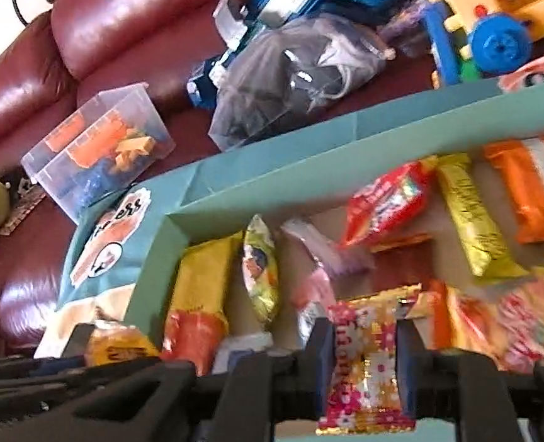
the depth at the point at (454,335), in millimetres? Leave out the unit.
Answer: 240
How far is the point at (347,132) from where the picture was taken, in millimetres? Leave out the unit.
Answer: 485
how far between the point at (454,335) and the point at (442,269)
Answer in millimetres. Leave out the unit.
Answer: 74
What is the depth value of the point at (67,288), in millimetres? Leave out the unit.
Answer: 614
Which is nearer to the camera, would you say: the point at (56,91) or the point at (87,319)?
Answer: point at (87,319)
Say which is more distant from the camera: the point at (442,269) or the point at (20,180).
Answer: point at (20,180)
